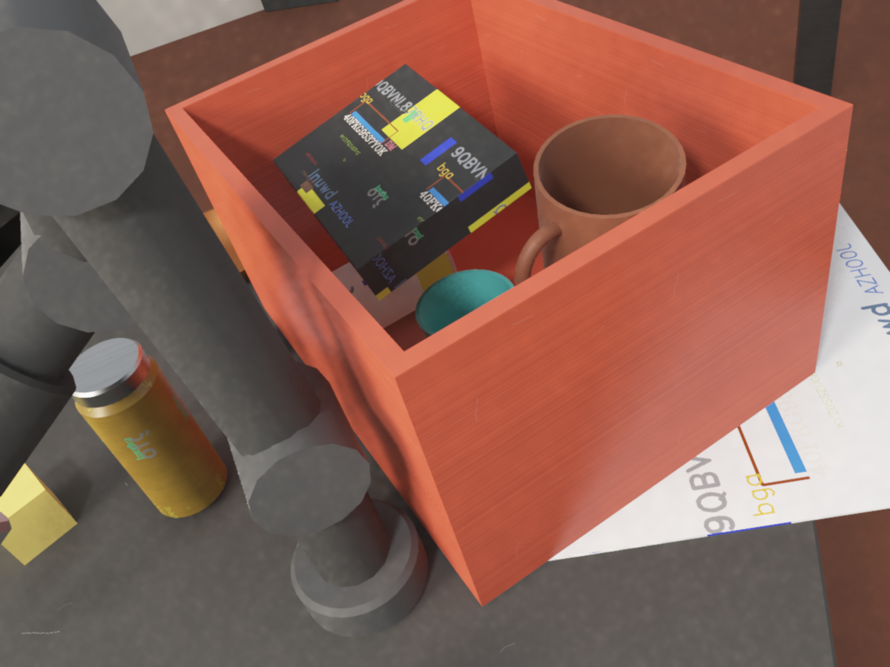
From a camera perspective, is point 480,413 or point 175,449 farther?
point 175,449

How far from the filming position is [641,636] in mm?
481

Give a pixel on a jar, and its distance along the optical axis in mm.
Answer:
(147, 427), 554 mm

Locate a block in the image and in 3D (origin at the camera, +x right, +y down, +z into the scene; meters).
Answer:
[33, 516], at (-0.317, 0.141, 0.615)

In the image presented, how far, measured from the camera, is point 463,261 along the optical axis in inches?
30.44

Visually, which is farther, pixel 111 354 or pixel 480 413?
pixel 111 354

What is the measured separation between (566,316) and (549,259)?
0.426 feet

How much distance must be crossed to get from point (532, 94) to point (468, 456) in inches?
16.09

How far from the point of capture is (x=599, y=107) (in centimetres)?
63.5

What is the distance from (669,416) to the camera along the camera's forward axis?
513mm

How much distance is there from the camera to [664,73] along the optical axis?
0.55 meters

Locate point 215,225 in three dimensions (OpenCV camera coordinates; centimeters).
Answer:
(-25.7, -12.1, 89.2)

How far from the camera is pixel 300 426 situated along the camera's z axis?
0.41 metres

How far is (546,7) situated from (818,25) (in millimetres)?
1617

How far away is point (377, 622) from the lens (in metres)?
0.51

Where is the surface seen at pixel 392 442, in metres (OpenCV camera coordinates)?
(-0.032, 0.066, 0.484)

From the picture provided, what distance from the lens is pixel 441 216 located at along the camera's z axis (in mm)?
557

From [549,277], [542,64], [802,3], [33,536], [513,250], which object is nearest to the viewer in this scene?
[549,277]

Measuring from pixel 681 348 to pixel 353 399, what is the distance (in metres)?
0.22
